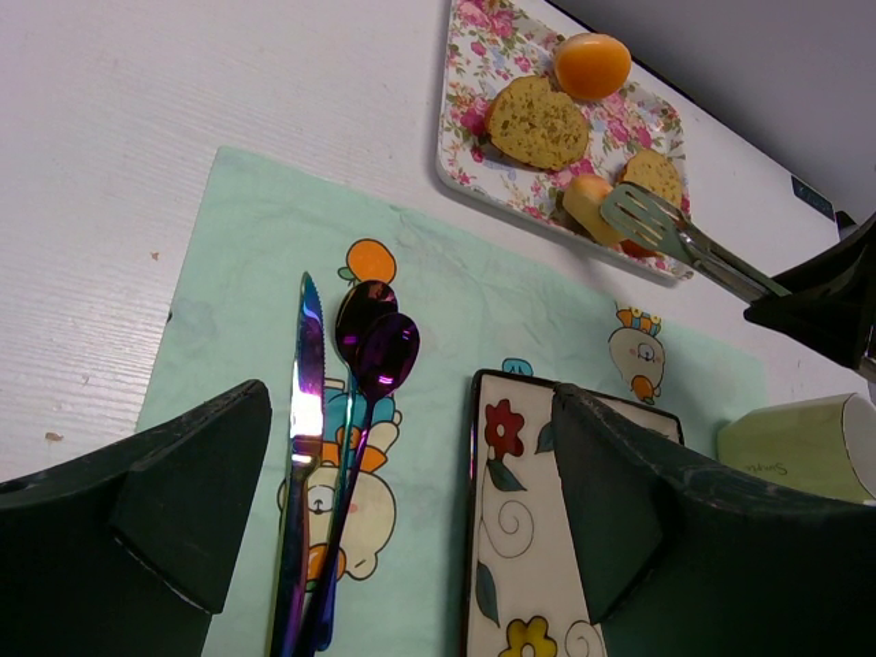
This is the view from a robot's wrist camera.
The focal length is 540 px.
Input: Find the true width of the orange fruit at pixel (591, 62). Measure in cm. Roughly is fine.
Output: ~7 cm
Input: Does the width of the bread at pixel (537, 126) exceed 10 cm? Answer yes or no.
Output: no
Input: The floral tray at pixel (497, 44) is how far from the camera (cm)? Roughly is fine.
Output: ~48 cm
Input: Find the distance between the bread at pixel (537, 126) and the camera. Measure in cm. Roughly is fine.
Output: ~43 cm
